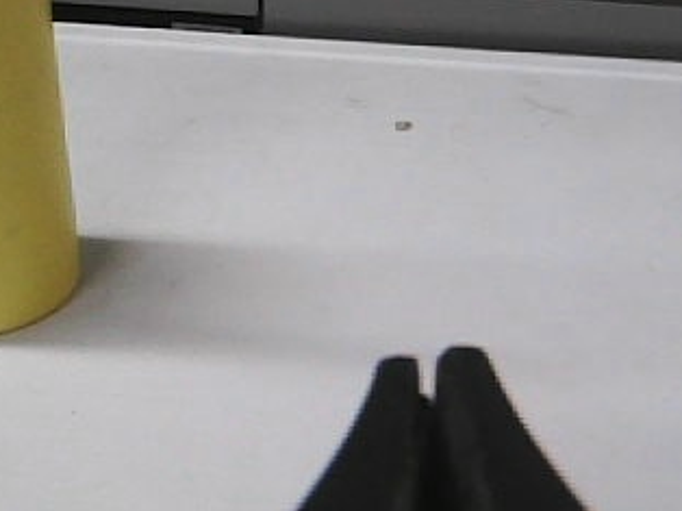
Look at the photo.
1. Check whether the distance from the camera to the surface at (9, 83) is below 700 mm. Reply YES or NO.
YES
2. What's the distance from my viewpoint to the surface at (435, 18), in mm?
about 579 mm
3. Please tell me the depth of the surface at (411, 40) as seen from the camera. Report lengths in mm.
about 588 mm
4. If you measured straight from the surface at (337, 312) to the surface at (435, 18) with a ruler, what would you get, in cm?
about 24.2 cm
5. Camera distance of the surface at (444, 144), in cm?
about 49.6 cm
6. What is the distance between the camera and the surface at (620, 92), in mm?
about 542 mm
